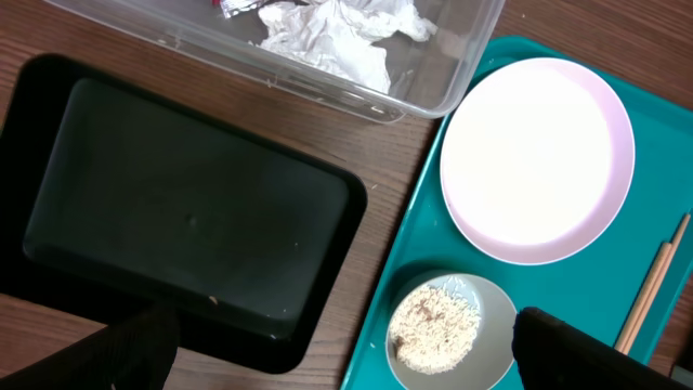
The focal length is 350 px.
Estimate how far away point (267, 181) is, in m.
0.315
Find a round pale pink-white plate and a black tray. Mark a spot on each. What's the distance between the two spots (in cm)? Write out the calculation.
Round pale pink-white plate: pixel (537, 155), depth ≈ 33.2 cm
Black tray: pixel (167, 210), depth ≈ 30.9 cm
Difference across the image ≈ 34.3 cm
Depth difference = 33.2 - 30.9 = 2.3 cm
Total distance = √(difference across the image² + depth difference²) = √(34.3² + 2.3²) = 34.4 cm
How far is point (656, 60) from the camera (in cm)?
34.0
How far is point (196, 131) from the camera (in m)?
0.302
